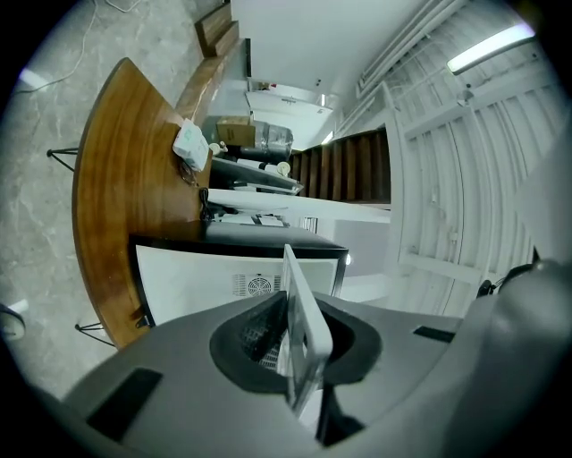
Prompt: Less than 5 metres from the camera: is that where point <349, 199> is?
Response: yes

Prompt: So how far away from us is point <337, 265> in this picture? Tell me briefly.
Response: Roughly 0.27 metres from the viewpoint.

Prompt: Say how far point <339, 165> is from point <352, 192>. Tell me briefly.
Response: Straight line: 0.61 metres.

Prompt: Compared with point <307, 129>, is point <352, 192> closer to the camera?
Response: yes

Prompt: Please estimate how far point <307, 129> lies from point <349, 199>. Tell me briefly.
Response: Looks like 2.98 metres.

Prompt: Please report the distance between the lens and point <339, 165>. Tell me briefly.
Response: Estimated at 2.37 metres.

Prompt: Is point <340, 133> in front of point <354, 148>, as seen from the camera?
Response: no

